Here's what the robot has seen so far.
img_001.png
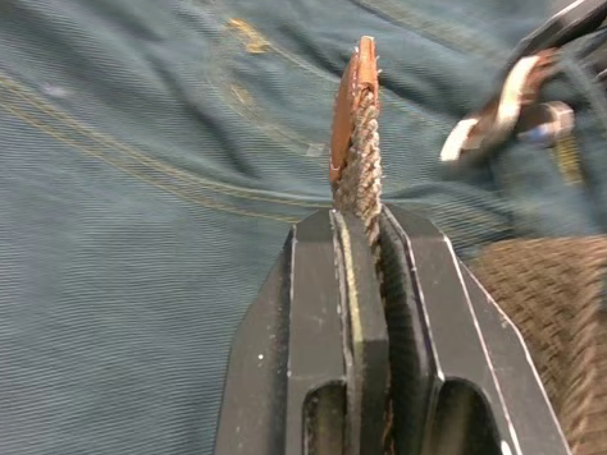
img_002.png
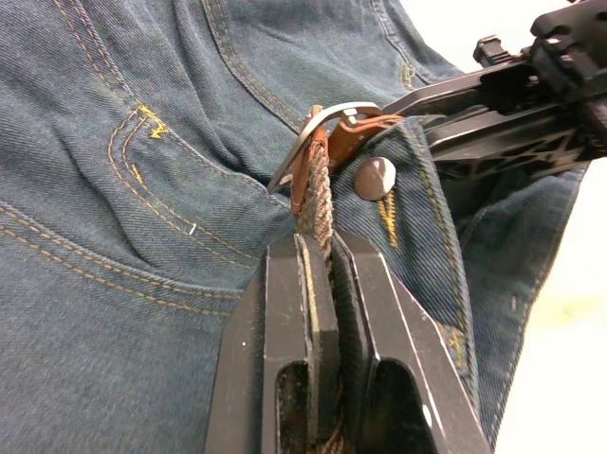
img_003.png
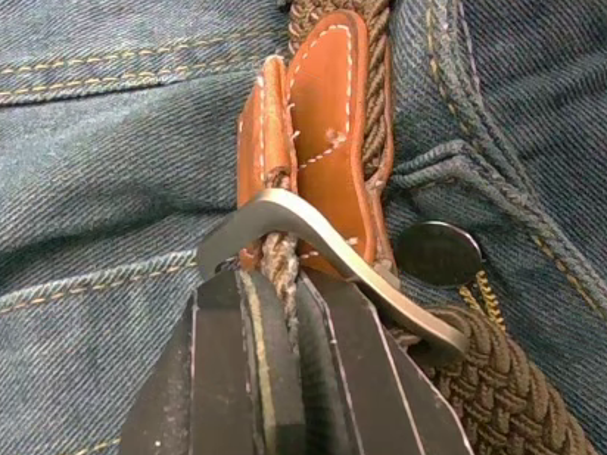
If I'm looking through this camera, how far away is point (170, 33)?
0.126 m
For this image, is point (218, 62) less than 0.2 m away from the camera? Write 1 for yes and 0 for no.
1
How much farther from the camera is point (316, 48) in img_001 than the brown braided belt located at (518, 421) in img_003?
0.120 m
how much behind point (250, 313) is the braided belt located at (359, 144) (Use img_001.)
0.026 m
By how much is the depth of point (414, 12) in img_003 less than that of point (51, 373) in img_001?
0.039 m
